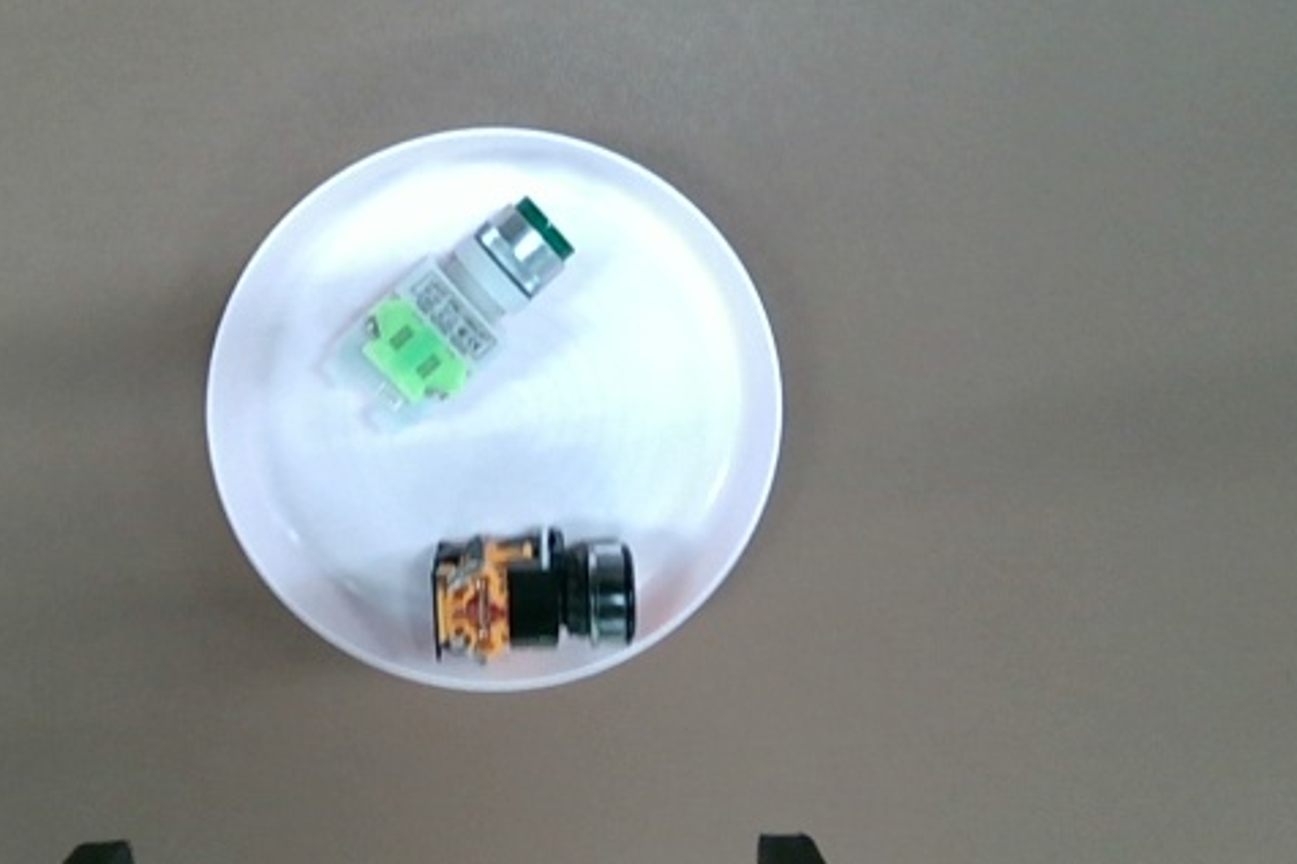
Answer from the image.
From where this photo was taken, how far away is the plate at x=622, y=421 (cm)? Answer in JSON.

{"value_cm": 35.8}

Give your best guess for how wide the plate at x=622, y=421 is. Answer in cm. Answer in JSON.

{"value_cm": 18.3}

